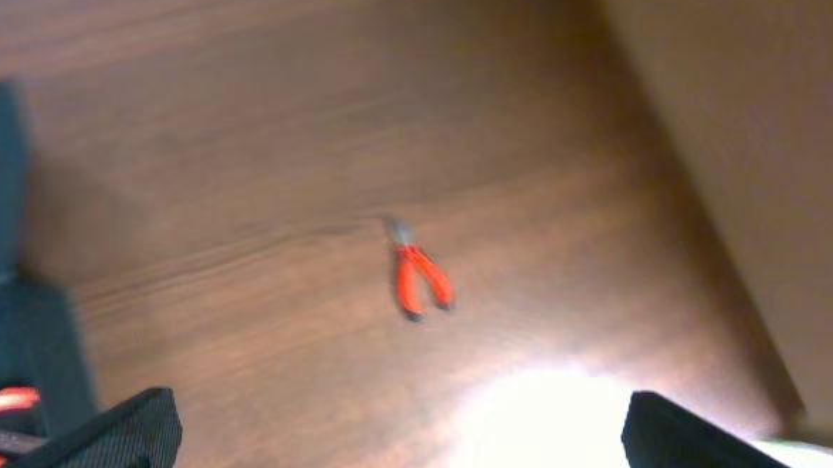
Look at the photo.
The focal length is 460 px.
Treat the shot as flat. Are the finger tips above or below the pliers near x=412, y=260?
Below.
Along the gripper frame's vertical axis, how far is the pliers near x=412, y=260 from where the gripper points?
6.0 in down.
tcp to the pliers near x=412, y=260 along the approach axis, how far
14.9 in.
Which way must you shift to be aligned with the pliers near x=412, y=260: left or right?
Right.
